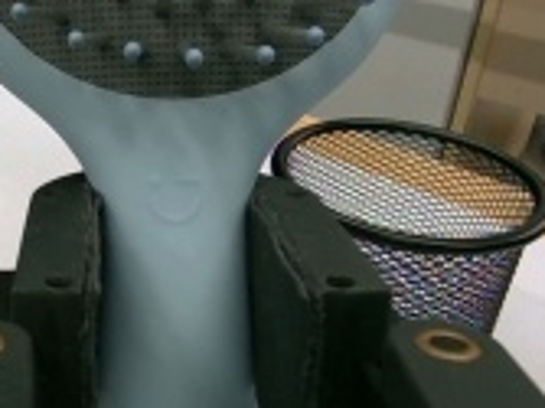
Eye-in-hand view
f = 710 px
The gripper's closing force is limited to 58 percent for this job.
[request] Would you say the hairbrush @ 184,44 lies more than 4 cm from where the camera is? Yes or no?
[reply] yes
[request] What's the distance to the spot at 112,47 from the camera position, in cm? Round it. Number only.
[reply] 9
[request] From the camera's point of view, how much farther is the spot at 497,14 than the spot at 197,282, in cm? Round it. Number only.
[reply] 136
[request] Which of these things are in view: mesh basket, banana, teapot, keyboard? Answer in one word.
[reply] Basket
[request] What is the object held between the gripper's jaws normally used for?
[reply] It is normally used for brushing and detangling hair.
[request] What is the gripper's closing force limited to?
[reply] The closing force is limited to 58 percent.
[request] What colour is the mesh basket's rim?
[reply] The rim of the mesh basket is black.
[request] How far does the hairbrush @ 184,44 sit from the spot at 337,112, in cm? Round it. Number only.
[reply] 160
